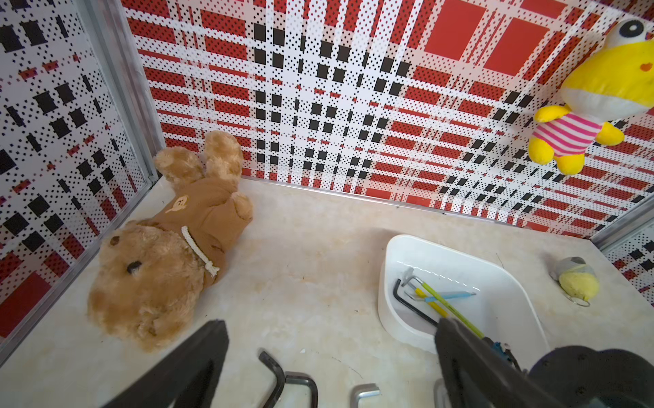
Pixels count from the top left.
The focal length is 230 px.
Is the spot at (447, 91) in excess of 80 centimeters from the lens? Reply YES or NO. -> NO
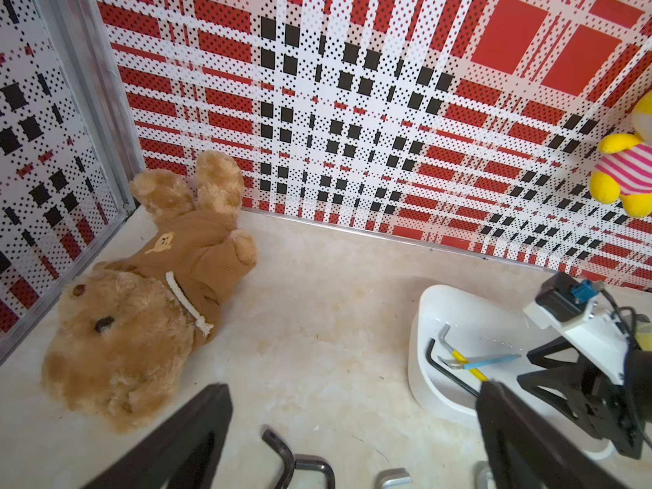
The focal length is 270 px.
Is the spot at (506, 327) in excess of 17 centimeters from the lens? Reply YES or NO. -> YES
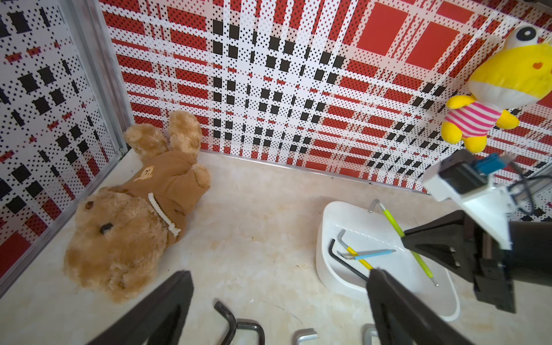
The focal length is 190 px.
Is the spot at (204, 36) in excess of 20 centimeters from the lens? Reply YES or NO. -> YES
